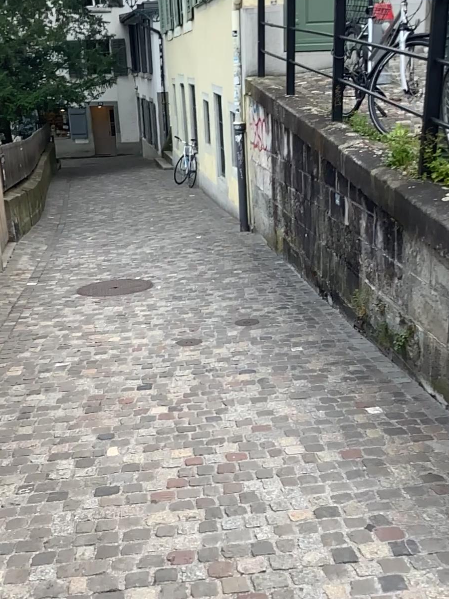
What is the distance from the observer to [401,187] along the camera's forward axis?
4.29 metres

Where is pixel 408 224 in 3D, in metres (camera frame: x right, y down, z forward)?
(0.96, -0.39, 4.20)

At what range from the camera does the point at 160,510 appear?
10.6 ft

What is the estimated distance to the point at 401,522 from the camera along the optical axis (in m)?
3.00

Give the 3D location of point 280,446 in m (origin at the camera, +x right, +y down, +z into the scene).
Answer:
(0.27, 0.70, 3.76)

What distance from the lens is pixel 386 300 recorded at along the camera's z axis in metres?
4.84

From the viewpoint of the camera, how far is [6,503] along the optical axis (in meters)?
3.35

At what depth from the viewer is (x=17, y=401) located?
455 centimetres

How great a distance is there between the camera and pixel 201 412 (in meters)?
4.22

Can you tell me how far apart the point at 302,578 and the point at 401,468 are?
36.3 inches

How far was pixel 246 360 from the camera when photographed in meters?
4.92

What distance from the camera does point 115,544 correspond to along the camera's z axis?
9.79ft

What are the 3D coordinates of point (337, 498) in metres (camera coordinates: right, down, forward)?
(0.46, 0.81, 3.22)
